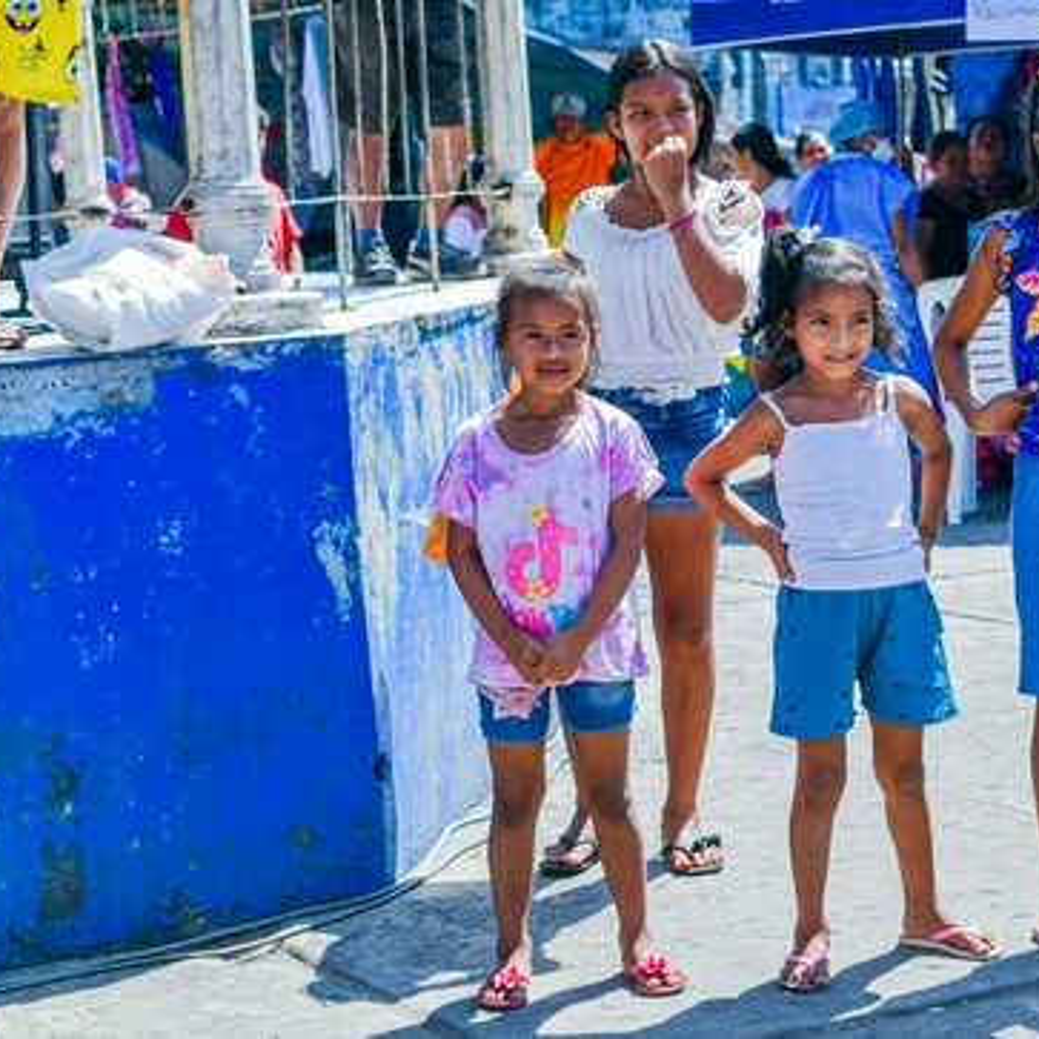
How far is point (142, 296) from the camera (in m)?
4.891
